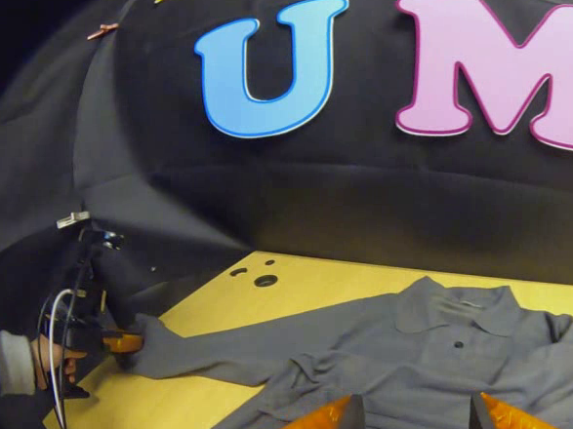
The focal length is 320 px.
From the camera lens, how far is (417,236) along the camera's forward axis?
1.831ft

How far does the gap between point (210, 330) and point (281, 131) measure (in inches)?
16.21

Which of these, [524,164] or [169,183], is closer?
[524,164]

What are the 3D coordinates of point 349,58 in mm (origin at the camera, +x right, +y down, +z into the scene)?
(73, -297, 461)

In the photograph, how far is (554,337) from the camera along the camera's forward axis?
0.298 meters

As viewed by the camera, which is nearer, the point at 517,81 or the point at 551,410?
the point at 551,410

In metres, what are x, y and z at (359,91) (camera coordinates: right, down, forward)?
(0.100, -0.234, 0.478)

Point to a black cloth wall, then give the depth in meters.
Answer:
(471, 200), 0.465 meters

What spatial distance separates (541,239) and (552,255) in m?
0.053

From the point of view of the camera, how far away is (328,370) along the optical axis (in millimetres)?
354

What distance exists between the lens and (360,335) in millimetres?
443

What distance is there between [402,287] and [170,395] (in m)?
0.474

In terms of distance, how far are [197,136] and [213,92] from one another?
120 mm

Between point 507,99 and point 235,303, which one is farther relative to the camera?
point 235,303

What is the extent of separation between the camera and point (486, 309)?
424mm

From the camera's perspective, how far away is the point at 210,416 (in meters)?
0.326

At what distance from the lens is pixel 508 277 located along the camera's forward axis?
1.625 ft

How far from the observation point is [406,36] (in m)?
0.400
